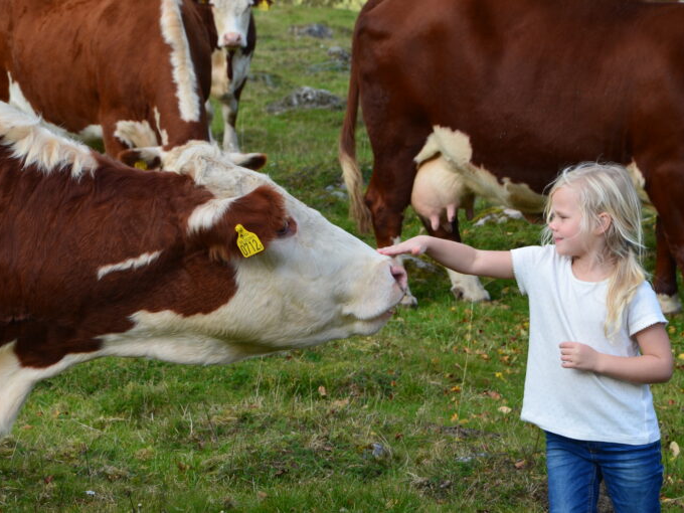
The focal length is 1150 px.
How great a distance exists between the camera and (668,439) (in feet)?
19.3

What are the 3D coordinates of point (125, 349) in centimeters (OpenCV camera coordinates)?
(-75, 32, 396)

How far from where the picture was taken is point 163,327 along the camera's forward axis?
389cm

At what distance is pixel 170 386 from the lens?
20.6 ft

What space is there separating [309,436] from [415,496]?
746 mm

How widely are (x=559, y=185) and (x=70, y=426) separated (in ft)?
9.65

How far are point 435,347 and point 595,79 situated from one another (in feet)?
8.02

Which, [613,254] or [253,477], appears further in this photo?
[253,477]

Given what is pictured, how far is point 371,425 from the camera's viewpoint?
5573 mm

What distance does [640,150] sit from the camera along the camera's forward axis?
8.37m

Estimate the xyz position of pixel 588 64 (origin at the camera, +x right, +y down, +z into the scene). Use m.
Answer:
(1.82, -1.41, 8.48)

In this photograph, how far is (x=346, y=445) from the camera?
5274 mm

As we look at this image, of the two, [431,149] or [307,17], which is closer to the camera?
[431,149]

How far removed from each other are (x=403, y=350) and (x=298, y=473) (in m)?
2.29

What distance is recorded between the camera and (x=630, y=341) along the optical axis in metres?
3.80

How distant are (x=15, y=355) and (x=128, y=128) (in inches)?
207

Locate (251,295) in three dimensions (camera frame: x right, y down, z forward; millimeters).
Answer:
(-307, 132, 3903)

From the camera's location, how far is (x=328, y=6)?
39.4m

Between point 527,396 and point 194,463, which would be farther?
point 194,463

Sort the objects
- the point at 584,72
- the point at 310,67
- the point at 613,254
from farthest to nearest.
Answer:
1. the point at 310,67
2. the point at 584,72
3. the point at 613,254

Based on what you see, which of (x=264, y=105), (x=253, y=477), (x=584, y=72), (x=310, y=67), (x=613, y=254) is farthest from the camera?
(x=310, y=67)

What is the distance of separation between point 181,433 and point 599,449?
2420 mm

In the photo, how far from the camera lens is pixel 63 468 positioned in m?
5.04
